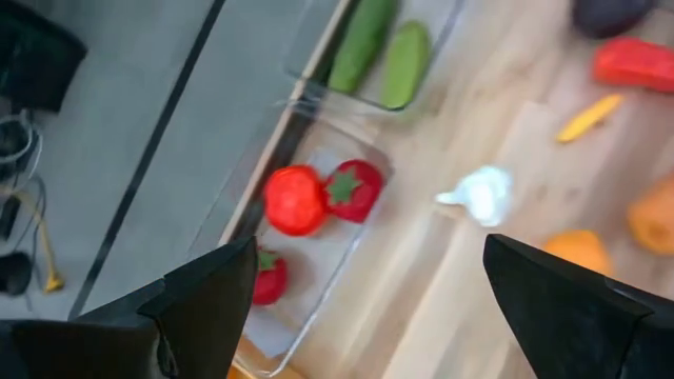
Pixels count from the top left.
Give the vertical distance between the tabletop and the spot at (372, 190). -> 6.4 cm
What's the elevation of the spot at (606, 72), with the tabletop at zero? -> 2.5 cm
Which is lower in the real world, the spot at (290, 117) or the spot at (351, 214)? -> The spot at (290, 117)
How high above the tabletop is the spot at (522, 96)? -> 0.0 cm
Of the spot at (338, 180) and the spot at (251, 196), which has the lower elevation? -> The spot at (251, 196)
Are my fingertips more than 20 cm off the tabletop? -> Yes
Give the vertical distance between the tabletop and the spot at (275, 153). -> 1.6 cm
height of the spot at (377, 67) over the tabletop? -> 1.6 cm
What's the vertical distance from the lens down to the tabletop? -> 38.7 cm
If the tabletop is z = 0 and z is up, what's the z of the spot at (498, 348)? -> 0.0 cm
